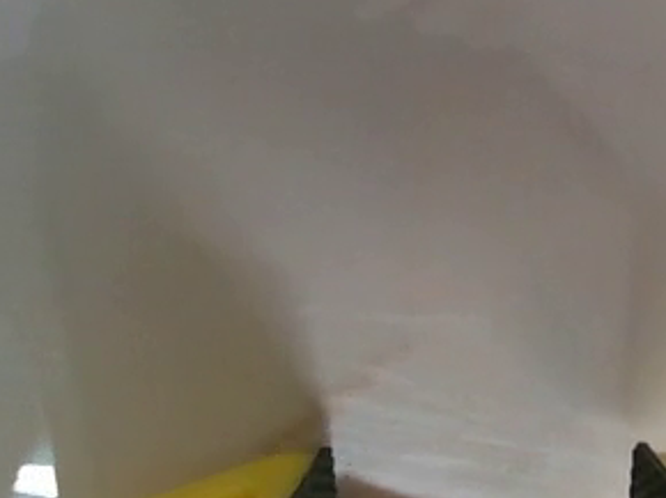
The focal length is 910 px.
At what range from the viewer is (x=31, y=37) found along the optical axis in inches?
2.92

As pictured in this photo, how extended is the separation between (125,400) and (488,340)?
35mm

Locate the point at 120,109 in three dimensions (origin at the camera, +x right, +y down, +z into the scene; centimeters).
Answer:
(-1.7, -1.2, 7.7)

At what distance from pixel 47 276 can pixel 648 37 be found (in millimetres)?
58

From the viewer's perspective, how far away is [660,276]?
0.090 m

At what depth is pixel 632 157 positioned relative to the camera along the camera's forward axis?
84mm

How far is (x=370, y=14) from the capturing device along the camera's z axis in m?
0.076

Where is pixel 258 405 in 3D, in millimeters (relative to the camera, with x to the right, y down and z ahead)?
(-7, 15, 92)

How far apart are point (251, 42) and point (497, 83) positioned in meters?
0.022

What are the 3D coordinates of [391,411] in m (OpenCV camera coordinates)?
(0.006, 0.016, 0.094)

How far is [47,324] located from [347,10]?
0.127ft

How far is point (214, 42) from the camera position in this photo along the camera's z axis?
0.248ft

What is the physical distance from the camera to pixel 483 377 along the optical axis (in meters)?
0.093

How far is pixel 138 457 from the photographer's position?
93 mm

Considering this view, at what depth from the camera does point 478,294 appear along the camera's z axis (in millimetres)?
89

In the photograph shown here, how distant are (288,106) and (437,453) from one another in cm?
4.1

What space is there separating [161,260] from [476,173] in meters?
0.029

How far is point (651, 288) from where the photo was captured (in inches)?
3.57
